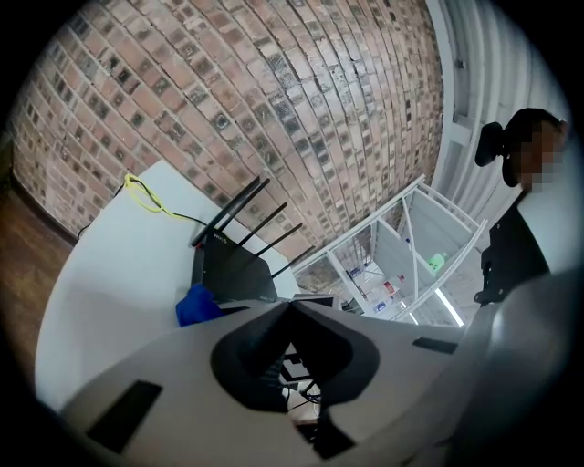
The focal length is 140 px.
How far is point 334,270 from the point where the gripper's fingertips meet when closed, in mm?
1469

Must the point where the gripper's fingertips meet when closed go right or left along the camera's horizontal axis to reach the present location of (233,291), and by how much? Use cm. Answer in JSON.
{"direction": "left", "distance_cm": 13.1}

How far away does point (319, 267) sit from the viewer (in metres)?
1.26

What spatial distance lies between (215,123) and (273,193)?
0.34 meters

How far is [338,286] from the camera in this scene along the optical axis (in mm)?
1986

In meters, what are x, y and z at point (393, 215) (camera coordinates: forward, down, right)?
(1.171, -0.169, 0.990)

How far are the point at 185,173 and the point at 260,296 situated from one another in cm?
46.9

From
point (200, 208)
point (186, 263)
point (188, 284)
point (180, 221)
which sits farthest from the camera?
point (200, 208)

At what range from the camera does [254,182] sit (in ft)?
0.81

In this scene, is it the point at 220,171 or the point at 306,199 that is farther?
the point at 306,199

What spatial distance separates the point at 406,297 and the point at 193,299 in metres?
1.69

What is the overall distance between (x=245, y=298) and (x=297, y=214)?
1.661 feet

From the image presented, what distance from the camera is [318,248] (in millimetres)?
1007

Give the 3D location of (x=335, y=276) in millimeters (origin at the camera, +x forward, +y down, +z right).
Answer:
(1615, 542, 527)

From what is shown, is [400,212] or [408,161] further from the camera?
[400,212]

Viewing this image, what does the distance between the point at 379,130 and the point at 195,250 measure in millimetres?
892

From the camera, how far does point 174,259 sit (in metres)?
0.22

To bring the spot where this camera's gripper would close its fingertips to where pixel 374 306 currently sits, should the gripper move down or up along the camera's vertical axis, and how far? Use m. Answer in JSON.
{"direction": "down", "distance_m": 0.507}

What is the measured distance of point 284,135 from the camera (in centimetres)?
43.1

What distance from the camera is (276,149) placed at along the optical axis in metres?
0.46

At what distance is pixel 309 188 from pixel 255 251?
38.0 cm

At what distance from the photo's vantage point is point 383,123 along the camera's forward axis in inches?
19.92

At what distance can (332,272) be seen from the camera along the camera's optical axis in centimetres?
148.4

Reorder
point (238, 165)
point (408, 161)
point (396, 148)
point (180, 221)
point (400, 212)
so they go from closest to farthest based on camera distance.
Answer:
point (180, 221) → point (238, 165) → point (396, 148) → point (408, 161) → point (400, 212)

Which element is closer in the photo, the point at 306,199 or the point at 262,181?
the point at 262,181

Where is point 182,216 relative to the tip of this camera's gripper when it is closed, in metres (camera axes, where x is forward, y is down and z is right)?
(0.189, -0.095, -0.288)

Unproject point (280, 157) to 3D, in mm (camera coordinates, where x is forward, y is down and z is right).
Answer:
(482, -286, -45)
